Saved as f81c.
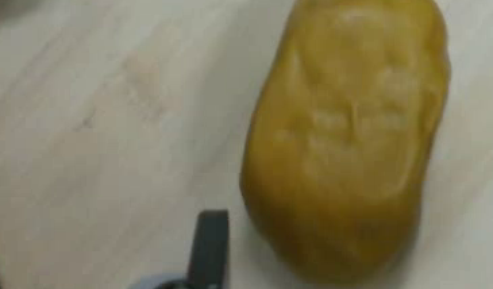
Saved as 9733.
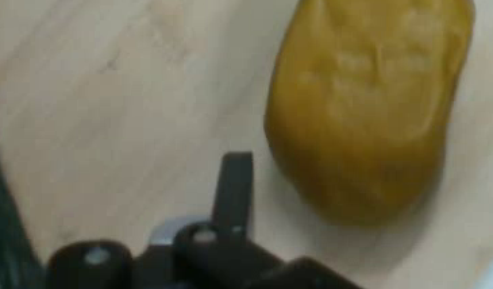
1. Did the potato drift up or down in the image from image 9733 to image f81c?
Down.
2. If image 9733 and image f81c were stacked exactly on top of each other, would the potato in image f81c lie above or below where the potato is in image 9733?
Below.
